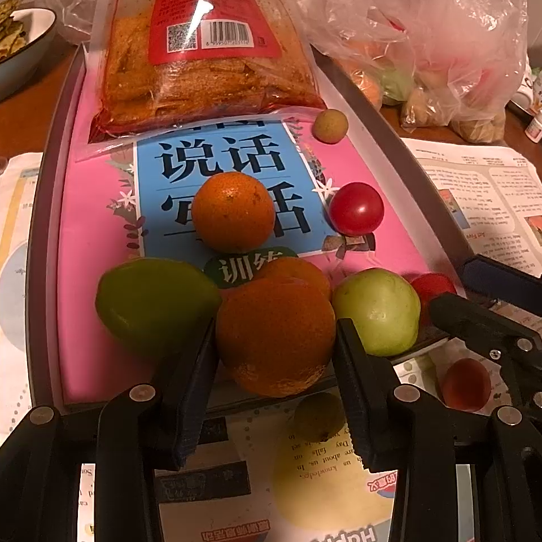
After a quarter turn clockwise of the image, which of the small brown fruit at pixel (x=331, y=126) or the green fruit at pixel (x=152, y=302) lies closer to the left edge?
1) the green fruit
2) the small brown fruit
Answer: 1
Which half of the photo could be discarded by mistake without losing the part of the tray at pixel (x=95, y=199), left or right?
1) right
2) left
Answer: 1
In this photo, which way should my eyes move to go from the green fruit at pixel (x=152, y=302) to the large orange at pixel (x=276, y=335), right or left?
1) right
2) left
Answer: 1
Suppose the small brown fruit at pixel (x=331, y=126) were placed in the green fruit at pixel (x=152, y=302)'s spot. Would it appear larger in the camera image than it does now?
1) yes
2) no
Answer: 1
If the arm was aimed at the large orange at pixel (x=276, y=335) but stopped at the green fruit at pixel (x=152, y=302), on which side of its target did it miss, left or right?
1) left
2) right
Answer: 1
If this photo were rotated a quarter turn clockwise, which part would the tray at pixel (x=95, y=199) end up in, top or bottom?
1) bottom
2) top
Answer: 2
